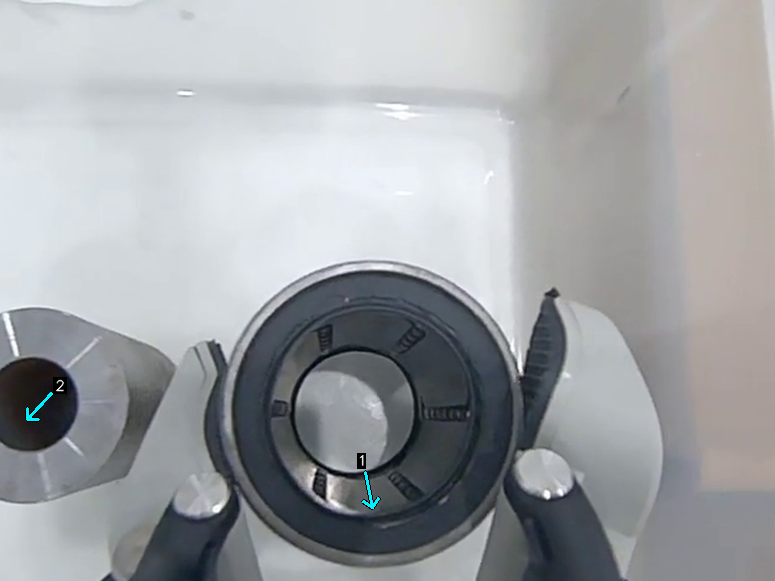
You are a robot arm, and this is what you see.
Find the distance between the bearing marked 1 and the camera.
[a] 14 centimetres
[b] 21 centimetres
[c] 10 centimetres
[c]
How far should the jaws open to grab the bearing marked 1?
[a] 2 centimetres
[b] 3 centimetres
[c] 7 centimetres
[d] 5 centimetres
[d]
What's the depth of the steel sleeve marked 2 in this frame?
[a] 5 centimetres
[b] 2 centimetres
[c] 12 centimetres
[c]
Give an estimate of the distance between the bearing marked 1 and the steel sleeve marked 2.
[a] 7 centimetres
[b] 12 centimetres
[a]
